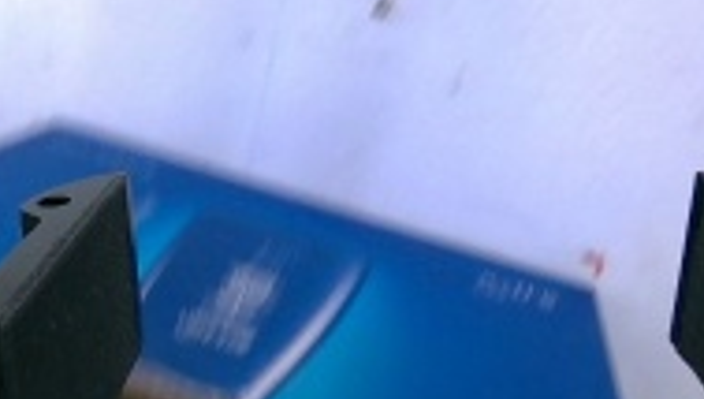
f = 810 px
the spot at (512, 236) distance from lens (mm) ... 343
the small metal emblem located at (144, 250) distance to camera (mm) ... no small metal emblem visible
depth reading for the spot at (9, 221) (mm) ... 265
